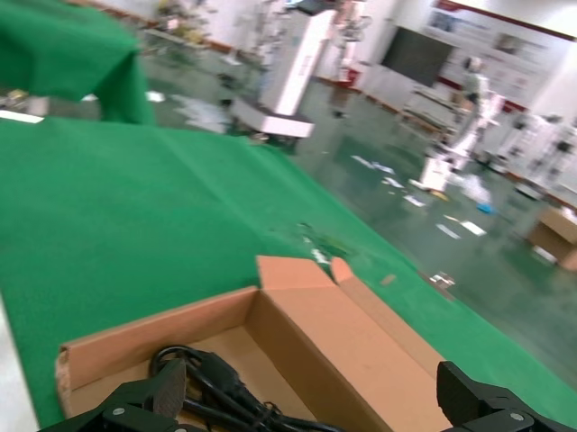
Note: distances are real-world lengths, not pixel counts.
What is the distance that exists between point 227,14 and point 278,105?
9.449 feet

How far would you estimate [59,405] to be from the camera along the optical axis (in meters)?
0.243

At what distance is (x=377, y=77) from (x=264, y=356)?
224.41 inches

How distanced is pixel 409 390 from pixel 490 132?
549.4cm

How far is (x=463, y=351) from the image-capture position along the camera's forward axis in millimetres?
487

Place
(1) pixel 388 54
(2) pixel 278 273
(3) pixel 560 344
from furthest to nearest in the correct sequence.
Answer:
(1) pixel 388 54 → (3) pixel 560 344 → (2) pixel 278 273

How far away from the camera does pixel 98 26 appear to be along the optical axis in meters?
1.183

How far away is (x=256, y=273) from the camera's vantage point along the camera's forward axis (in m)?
0.450

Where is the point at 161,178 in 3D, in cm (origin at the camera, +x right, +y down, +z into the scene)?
(-19.9, -6.1, 54.5)

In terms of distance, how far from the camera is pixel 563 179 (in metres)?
4.456

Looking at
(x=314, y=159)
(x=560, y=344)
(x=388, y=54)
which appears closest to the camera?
(x=560, y=344)

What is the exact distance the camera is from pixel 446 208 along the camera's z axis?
329.8 cm

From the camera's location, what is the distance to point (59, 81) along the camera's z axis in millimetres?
1114

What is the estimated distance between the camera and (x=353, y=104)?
211.29 inches

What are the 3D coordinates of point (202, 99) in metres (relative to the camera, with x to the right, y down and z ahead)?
(-0.823, -1.113, 3.292)

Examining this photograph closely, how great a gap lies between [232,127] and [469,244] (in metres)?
2.193

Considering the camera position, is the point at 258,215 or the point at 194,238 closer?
the point at 194,238

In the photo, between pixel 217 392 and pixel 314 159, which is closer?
pixel 217 392

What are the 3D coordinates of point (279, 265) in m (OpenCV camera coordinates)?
(-0.012, 0.055, 0.419)

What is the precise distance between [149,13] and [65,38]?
4.000 metres

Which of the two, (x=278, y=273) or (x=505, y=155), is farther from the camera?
(x=505, y=155)

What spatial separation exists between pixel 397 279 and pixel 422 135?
5.123 meters

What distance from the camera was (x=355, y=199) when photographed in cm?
277.4
